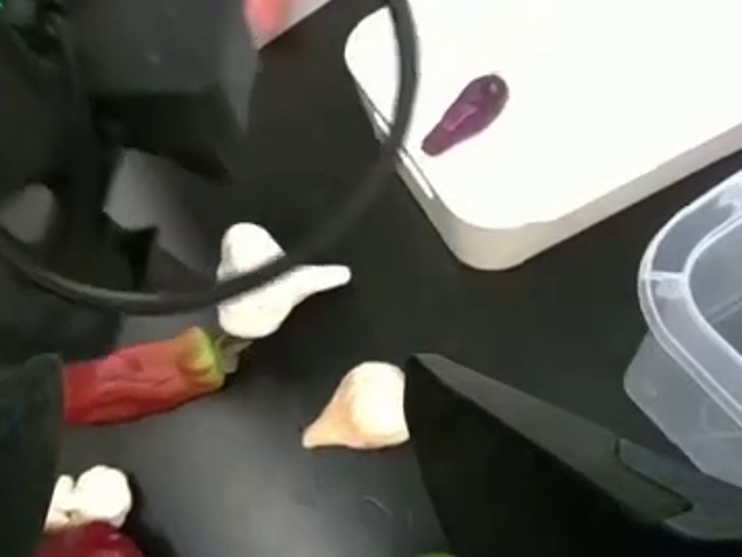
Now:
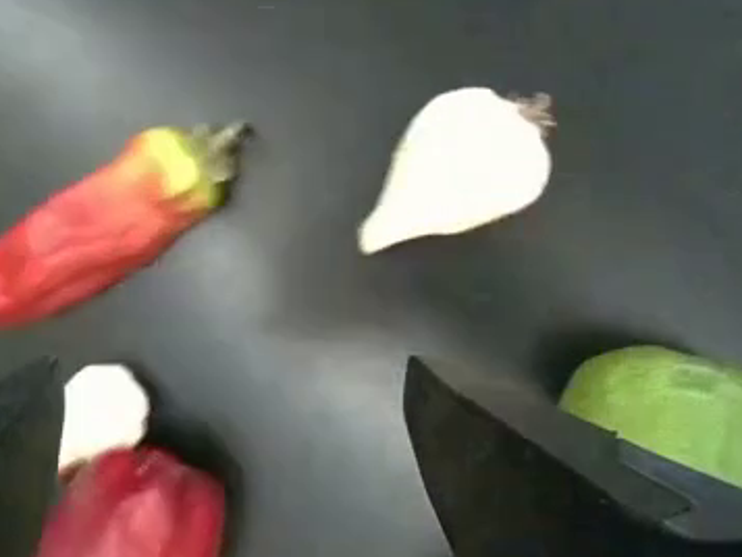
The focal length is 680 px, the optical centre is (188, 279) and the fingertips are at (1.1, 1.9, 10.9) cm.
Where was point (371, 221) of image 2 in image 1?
[311, 428]
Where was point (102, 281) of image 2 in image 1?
[133, 412]
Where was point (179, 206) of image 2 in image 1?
[197, 378]
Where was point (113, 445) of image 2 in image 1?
[98, 517]
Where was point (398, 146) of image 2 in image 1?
[338, 386]
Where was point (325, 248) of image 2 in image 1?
[281, 437]
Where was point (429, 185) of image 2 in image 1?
[348, 415]
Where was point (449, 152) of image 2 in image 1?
[365, 398]
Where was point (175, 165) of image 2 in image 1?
[202, 351]
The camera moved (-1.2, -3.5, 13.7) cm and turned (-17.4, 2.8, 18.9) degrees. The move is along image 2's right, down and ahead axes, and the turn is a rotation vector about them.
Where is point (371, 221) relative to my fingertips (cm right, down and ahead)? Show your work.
Match in image 1: (311, 428)
Lens distortion: small
Corrected for the turn = (311, 428) rotated by (17.4, -2.8, -18.9) degrees = (283, 181)
Parallax in x = 283 − 371 = -88 px
Pixels from centre = 283 − 188 = 95 px
Depth = (focal length × move right − pixels from centre × move ahead) ÷ parallax = (680 × (-1.2) − 95 × 13.7) ÷ (-88) = (-816 − 1301.5) ÷ (-88) = -2117.5 ÷ (-88) = 24.1 cm
Right of the camera = (x − centre x) × depth ÷ focal length = (371 − 188) × 24.1 ÷ 680 = 6.5 cm
Down from the camera = (y − centre y) × depth ÷ focal length = (221 − 279) × 24.1 ÷ 680 = -2.1 cm
From the fingertips = (right, down, depth) − fingertips = (6.5, -2.1, 24.1) − (1.1, 1.9, 10.9) = (5.4, -4.0, 13.2) cm
Would the fingertips close on that exact spot? no
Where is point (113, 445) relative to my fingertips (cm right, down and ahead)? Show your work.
Match in image 1: (98, 517)
Lens distortion: small
Corrected for the turn = (98, 517) rotated by (17.4, -2.8, -18.9) degrees = (116, 326)
Parallax in y = 326 − 445 = -119 px
Pixels from centre = 326 − 279 = 47 px
Depth = (focal length × move down − pixels from centre × move ahead) ÷ parallax = (680 × (-3.5) − 47 × 13.7) ÷ (-119) = (-2380 − 643.9) ÷ (-119) = -3023.9 ÷ (-119) = 25.4 cm
Right of the camera = (x − centre x) × depth ÷ focal length = (113 − 188) × 25.4 ÷ 680 = -2.8 cm
Down from the camera = (y − centre y) × depth ÷ focal length = (445 − 279) × 25.4 ÷ 680 = 6.2 cm
From the fingertips = (right, down, depth) − fingertips = (-2.8, 6.2, 25.4) − (1.1, 1.9, 10.9) = (-3.9, 4.3, 14.5) cm
Would the fingertips close on that exact spot? no
